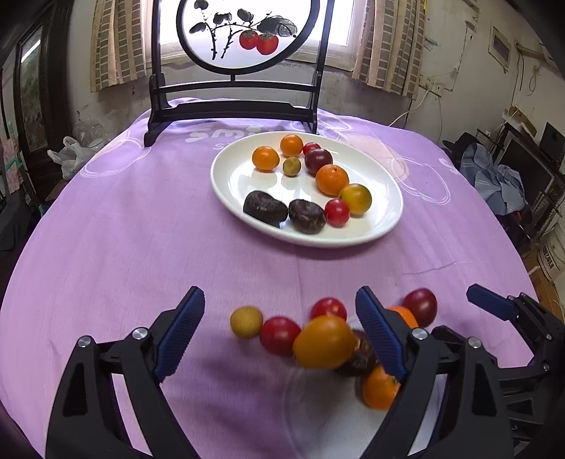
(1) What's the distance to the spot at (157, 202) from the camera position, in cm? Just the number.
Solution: 24.6
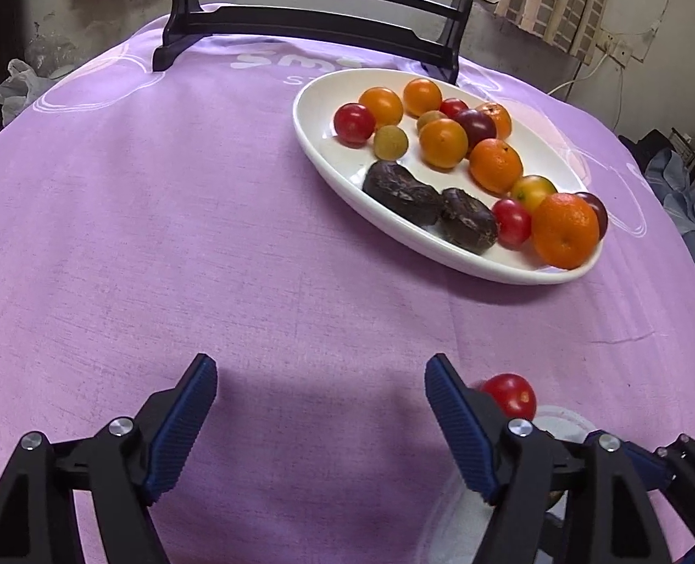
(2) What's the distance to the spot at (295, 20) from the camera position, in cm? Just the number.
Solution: 31.7
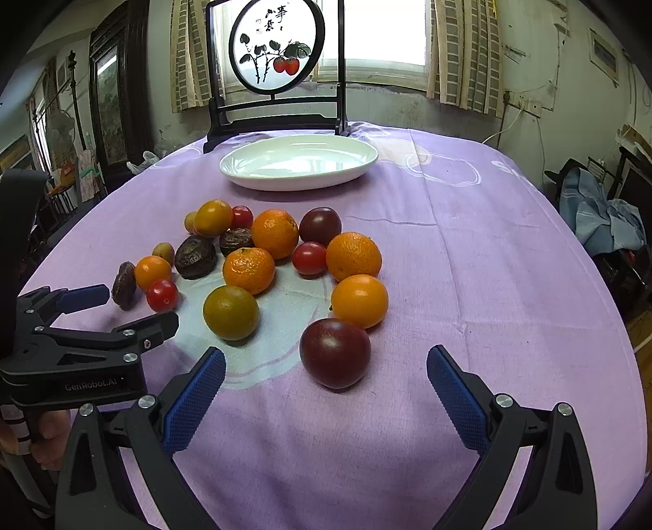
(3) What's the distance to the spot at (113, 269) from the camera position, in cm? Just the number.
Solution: 22.6
